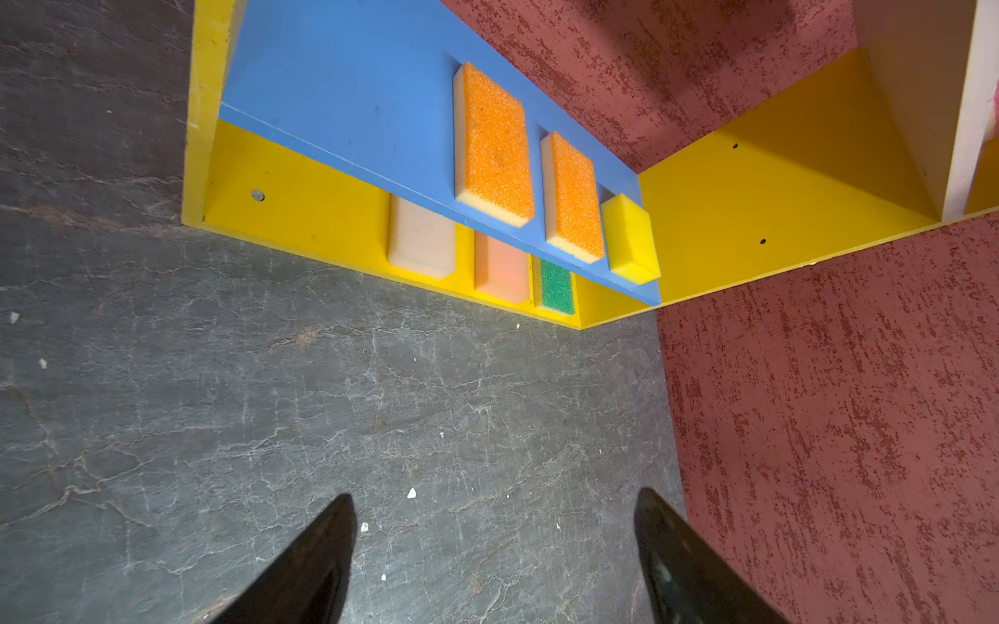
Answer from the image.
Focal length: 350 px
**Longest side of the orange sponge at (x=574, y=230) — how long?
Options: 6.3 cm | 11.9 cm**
11.9 cm

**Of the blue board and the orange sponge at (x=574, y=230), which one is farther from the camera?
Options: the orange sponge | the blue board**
the orange sponge

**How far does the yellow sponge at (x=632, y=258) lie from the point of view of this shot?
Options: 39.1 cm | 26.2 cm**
39.1 cm

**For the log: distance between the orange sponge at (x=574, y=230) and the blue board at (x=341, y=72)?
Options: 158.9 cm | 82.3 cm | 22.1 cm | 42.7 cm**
22.1 cm

